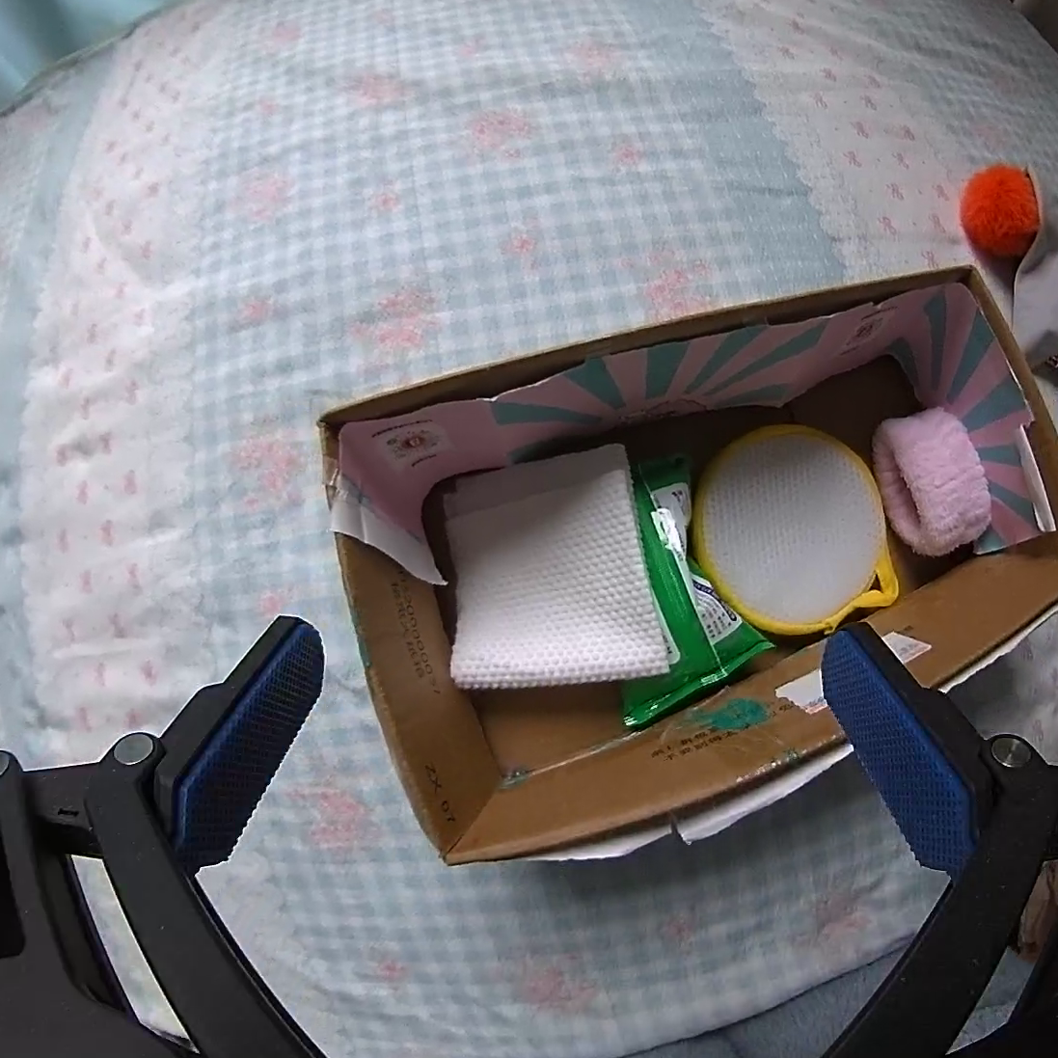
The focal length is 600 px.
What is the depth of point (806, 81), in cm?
38.8
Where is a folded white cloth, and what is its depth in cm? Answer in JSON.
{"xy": [551, 584], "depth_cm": 27.0}
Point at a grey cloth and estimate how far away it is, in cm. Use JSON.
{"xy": [1057, 290], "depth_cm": 31.3}
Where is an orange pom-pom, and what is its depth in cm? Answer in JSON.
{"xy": [997, 209], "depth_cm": 32.0}
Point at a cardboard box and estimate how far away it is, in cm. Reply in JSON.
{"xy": [575, 771], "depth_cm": 23.7}
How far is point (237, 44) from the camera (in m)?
0.397
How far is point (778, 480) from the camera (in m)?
0.296
